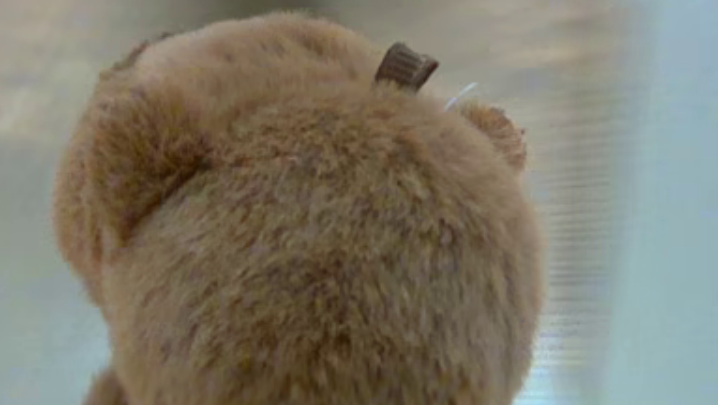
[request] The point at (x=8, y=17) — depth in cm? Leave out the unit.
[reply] 20.7
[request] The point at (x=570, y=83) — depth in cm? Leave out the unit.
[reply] 22.9
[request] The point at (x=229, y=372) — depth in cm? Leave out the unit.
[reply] 6.9
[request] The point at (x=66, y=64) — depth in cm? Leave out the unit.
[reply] 21.1
